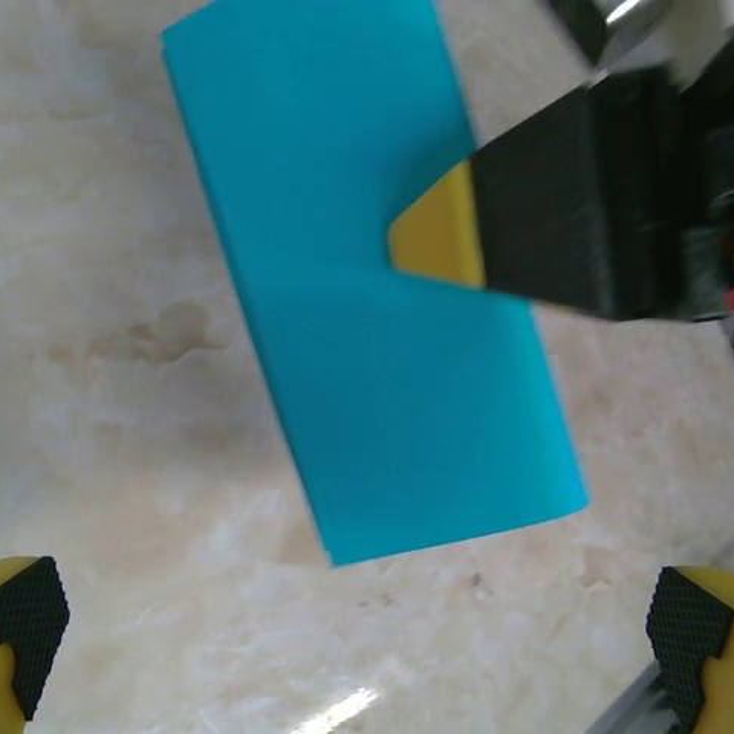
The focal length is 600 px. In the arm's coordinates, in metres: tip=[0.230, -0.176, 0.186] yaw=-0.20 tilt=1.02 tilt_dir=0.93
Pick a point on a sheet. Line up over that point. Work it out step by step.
Sheet: at (363, 306)
Spot straight below the gripper: (89, 616)
Offset right in the picture: about 0.042 m
Offset up in the picture: about 0.093 m
Picture right, in the arm's axes = (cos(yaw), sin(yaw)) = (cos(-0.20), sin(-0.20)) = (0.980, -0.199)
Picture up, in the arm's axes = (-sin(yaw), cos(yaw)) = (0.199, 0.980)
Move = offset right * picture right + offset up * picture up = 0.042 * (0.980, -0.199) + 0.093 * (0.199, 0.980) = (0.060, 0.083) m
New position = tip + move = (0.230, -0.176) + (0.060, 0.083) = (0.290, -0.093) m
Length of the move = sqrt(0.060^2 + 0.083^2) = 0.102 m
Lined up to begin with (within 0.02 m)? 0.102 >= 0.02, so no
